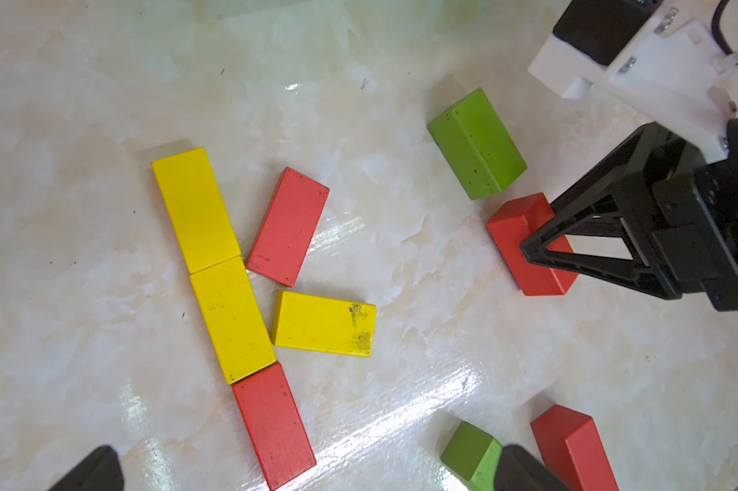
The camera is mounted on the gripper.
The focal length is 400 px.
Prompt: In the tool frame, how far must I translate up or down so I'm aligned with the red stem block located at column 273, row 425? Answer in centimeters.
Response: 9.7 centimeters down.

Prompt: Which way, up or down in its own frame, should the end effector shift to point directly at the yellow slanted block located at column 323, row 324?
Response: Down.

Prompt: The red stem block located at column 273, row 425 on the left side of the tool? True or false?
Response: True.

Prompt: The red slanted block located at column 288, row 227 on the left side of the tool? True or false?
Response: True.

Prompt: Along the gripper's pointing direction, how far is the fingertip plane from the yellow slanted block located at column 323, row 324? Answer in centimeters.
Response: 12.3 centimeters.

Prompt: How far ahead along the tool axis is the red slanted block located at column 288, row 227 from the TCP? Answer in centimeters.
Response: 14.6 centimeters.

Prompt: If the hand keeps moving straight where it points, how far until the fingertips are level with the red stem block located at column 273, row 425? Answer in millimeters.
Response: 90 millimeters.

